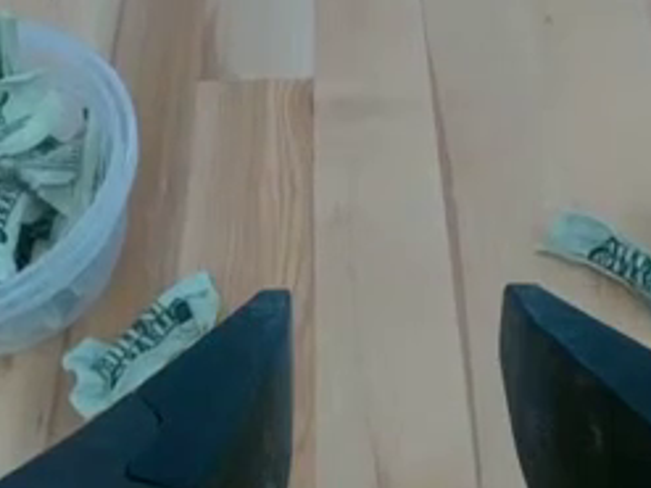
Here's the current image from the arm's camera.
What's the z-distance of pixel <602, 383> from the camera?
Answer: 3.1 inches
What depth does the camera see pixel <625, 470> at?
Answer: 2.9 inches
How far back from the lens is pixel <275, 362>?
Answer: 3.4 inches
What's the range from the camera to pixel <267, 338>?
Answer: 3.5 inches
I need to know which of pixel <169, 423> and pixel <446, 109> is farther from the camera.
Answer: pixel <446, 109>
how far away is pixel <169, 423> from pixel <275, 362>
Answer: 0.7 inches
